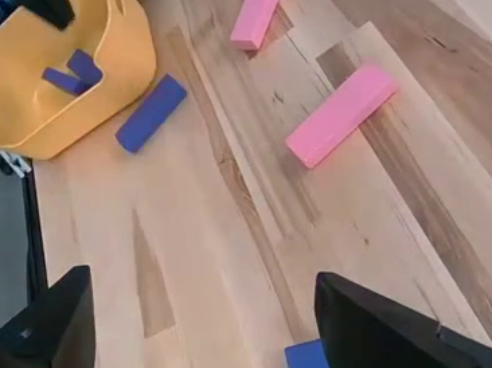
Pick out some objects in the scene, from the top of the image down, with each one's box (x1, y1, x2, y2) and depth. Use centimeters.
- blue block: [67, 50, 102, 86]; 47.1 cm
- pink block: [286, 64, 398, 168]; 27.9 cm
- blue block: [43, 67, 91, 95]; 46.6 cm
- blue block: [117, 74, 187, 153]; 38.9 cm

